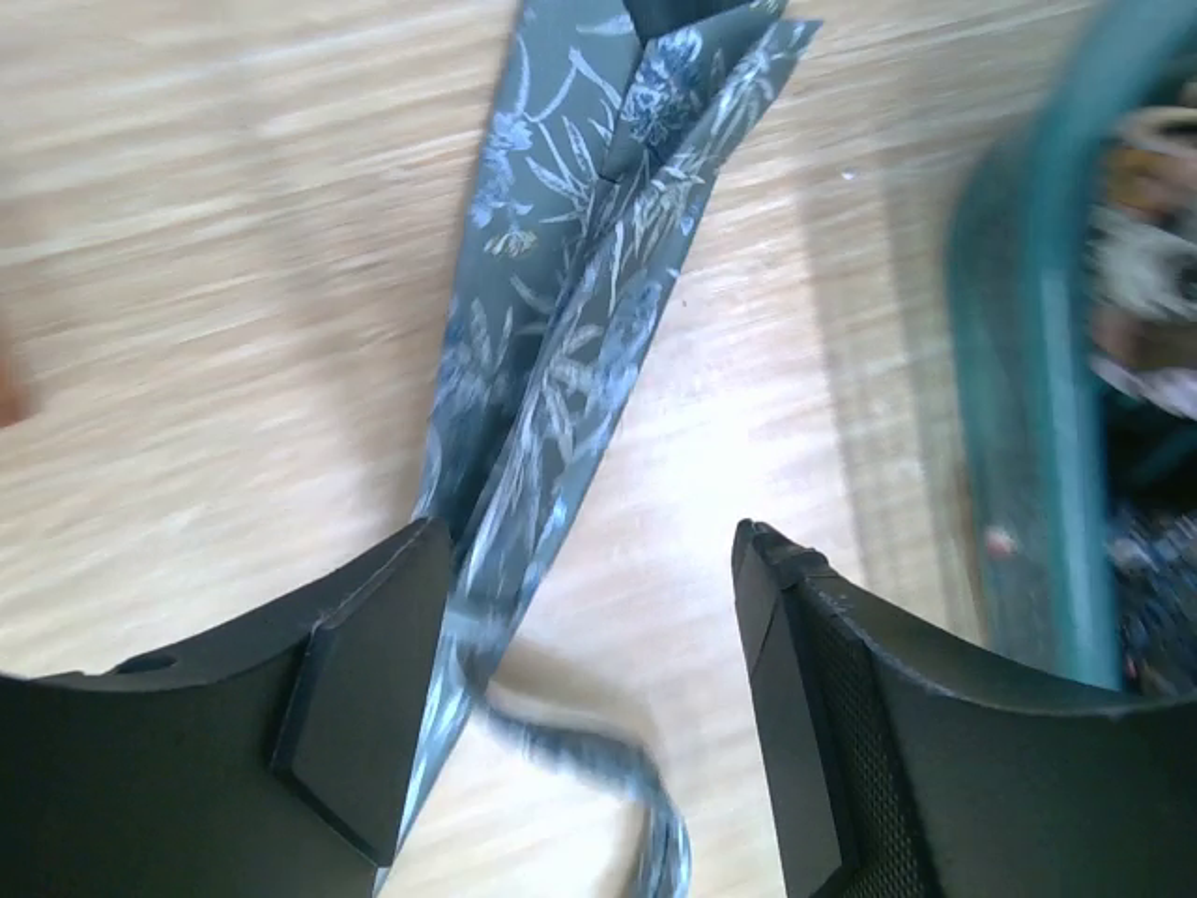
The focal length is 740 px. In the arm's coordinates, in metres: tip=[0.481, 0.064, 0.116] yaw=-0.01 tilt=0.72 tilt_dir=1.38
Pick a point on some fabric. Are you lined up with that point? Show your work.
Fabric: pixel (618, 126)
Spot straight below the gripper: (551, 463)
Gap right in the picture ≈ 0.022 m
Gap up in the picture ≈ 0.103 m
Picture right, in the arm's axes = (cos(yaw), sin(yaw)) = (cos(-0.01), sin(-0.01)) = (1.000, -0.010)
Picture up, in the arm's axes = (-sin(yaw), cos(yaw)) = (0.010, 1.000)
Move = gap right × picture right + gap up × picture up = 0.022 × (1.000, -0.010) + 0.103 × (0.010, 1.000) = (0.023, 0.103) m
New position = tip + move = (0.481, 0.064) + (0.023, 0.103) = (0.504, 0.167) m
Length of the move = √(0.023² + 0.103²) = 0.106 m
Lined up (within 0.02 m)? 0.106 ≥ 0.02, so no
